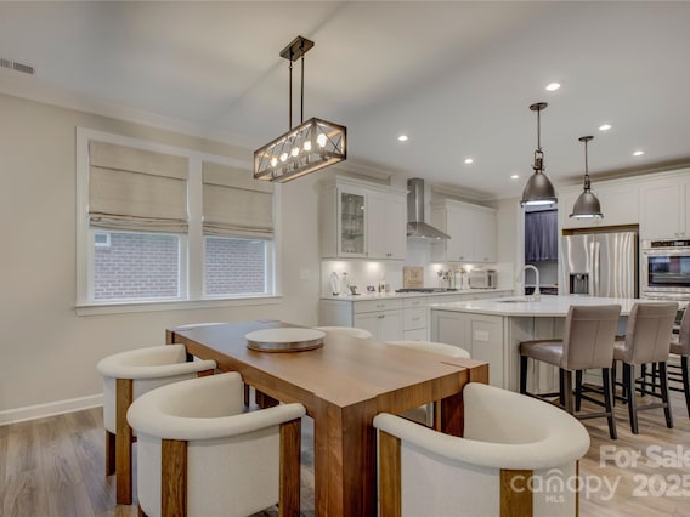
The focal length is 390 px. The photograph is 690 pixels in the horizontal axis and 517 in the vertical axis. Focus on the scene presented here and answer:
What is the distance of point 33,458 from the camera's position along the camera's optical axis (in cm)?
236

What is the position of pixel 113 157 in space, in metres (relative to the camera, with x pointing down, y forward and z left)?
(-0.89, 3.32, 2.02)

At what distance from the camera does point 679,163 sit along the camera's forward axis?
5081 mm

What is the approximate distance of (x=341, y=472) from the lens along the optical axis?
1.12 m

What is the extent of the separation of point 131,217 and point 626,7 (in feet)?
12.4

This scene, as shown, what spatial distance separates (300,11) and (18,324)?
3037mm

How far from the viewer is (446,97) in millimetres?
3178

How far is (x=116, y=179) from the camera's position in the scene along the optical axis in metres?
3.33

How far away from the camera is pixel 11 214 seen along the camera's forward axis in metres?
2.89

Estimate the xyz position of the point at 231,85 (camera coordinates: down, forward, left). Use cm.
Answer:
(-134, 296, 88)

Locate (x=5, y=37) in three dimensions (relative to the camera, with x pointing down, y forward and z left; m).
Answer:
(-1.34, 2.29, 2.06)

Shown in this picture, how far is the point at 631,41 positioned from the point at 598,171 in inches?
145

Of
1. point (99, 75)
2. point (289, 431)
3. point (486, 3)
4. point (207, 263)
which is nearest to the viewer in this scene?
point (289, 431)

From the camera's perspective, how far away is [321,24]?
2.22 metres

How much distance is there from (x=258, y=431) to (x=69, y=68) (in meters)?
2.89

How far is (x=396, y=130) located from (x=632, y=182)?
11.8 ft

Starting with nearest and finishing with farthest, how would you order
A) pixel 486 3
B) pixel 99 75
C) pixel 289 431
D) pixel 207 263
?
pixel 289 431 → pixel 486 3 → pixel 99 75 → pixel 207 263

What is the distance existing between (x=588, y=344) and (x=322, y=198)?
319cm

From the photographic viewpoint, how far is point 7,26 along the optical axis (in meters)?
2.19

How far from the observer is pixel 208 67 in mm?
2678

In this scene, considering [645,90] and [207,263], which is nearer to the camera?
[645,90]

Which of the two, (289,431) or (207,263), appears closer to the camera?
(289,431)

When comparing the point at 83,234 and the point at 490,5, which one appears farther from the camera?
the point at 83,234
